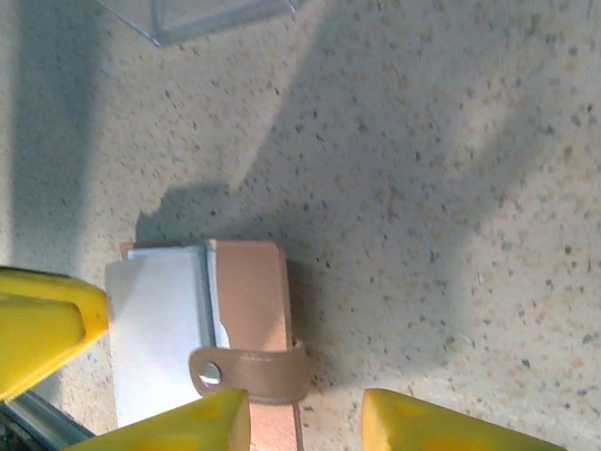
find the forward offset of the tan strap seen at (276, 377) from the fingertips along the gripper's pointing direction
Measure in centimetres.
Looks like 5.8 centimetres.
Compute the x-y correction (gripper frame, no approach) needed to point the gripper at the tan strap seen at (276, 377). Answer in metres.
The sideways and vertical offset from the gripper's axis to the tan strap seen at (276, 377) is 0.010 metres to the left and 0.044 metres down.
